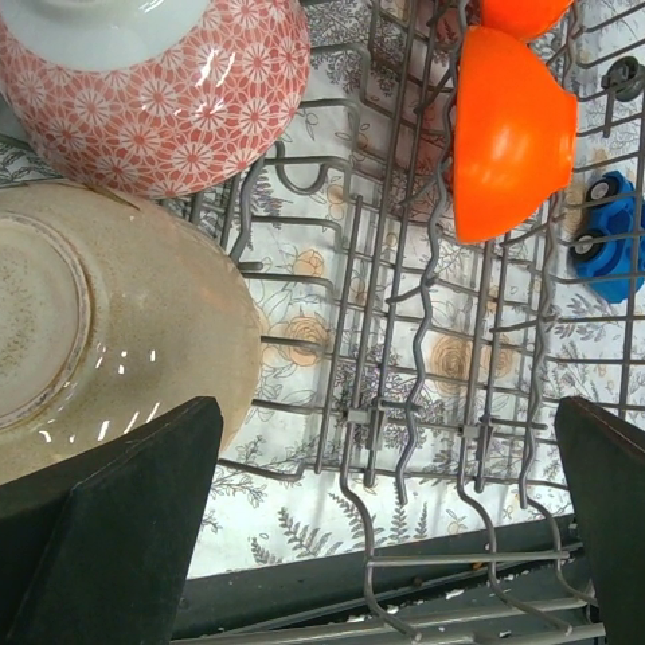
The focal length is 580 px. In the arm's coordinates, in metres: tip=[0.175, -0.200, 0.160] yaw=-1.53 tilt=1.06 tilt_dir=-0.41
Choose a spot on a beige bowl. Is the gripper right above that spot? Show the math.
Beige bowl: pixel (62, 315)
Where the gripper would land: (261, 384)
Offset right in the picture ≈ -0.067 m
Offset up in the picture ≈ 0.022 m
Picture right, in the arm's axes = (cos(yaw), sin(yaw)) = (cos(-1.53), sin(-1.53)) = (0.041, -0.999)
Picture up, in the arm's axes = (-sin(yaw), cos(yaw)) = (0.999, 0.041)
Move = offset right × picture right + offset up × picture up = -0.067 × (0.041, -0.999) + 0.022 × (0.999, 0.041) = (0.019, 0.068) m
Target = tip + move = (0.175, -0.200) + (0.019, 0.068) = (0.194, -0.132) m
Distance to move = √(0.019² + 0.068²) = 0.071 m
Lined up (within 0.02 m)? 0.071 ≥ 0.02, so no
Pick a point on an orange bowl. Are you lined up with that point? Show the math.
Orange bowl: pixel (516, 113)
Where the gripper would land: (261, 384)
Offset right in the picture ≈ 0.117 m
Offset up in the picture ≈ 0.123 m
Picture right, in the arm's axes = (cos(yaw), sin(yaw)) = (cos(-1.53), sin(-1.53)) = (0.041, -0.999)
Picture up, in the arm's axes = (-sin(yaw), cos(yaw)) = (0.999, 0.041)
Move = offset right × picture right + offset up × picture up = 0.117 × (0.041, -0.999) + 0.123 × (0.999, 0.041) = (0.128, -0.112) m
Target = tip + move = (0.175, -0.200) + (0.128, -0.112) = (0.303, -0.312) m
Distance to move = √(0.128² + (-0.112)²) = 0.170 m
Lined up (within 0.02 m)? 0.170 ≥ 0.02, so no
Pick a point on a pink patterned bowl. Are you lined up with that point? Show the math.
Pink patterned bowl: pixel (152, 86)
Where the gripper would land: (261, 384)
Offset right in the picture ≈ -0.042 m
Offset up in the picture ≈ 0.095 m
Picture right, in the arm's axes = (cos(yaw), sin(yaw)) = (cos(-1.53), sin(-1.53)) = (0.041, -0.999)
Picture up, in the arm's axes = (-sin(yaw), cos(yaw)) = (0.999, 0.041)
Move = offset right × picture right + offset up × picture up = -0.042 × (0.041, -0.999) + 0.095 × (0.999, 0.041) = (0.093, 0.046) m
Target = tip + move = (0.175, -0.200) + (0.093, 0.046) = (0.268, -0.154) m
Distance to move = √(0.093² + 0.046²) = 0.104 m
Lined up (within 0.02 m)? 0.104 ≥ 0.02, so no
